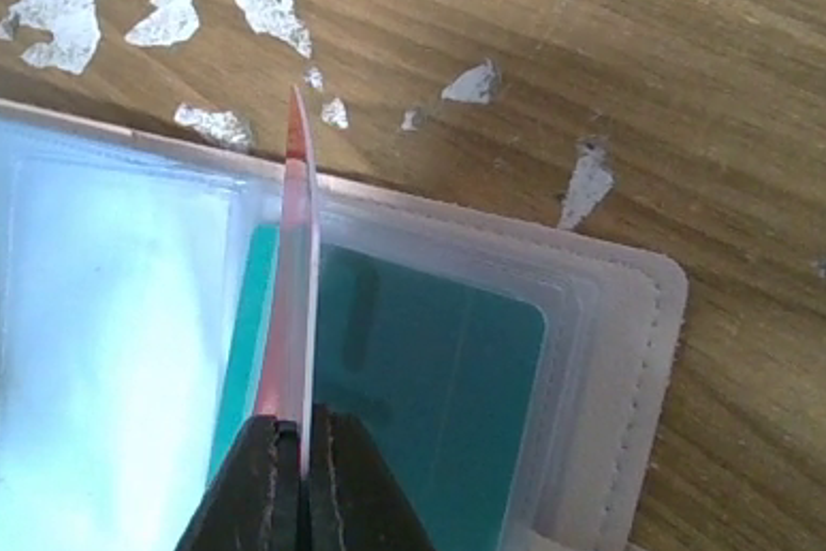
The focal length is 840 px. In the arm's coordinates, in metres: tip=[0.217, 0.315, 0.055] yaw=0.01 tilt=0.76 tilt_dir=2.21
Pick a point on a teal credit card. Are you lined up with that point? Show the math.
Teal credit card: pixel (427, 355)
Spot straight below the gripper: (436, 413)
Offset right in the image ≈ -0.001 m
Offset up in the image ≈ 0.009 m
Image right, in the arm's axes = (cos(yaw), sin(yaw)) = (cos(0.01), sin(0.01)) = (1.000, 0.010)
Image up, in the arm's axes = (-sin(yaw), cos(yaw)) = (-0.010, 1.000)
Move = offset right × image right + offset up × image up = -0.001 × (1.000, 0.010) + 0.009 × (-0.010, 1.000) = (-0.001, 0.009) m
Goal = tip + move = (0.217, 0.315) + (-0.001, 0.009) = (0.216, 0.324) m
Distance to move = √((-0.001)² + 0.009²) = 0.009 m
Lined up (within 0.02 m)? 0.009 < 0.02, so yes
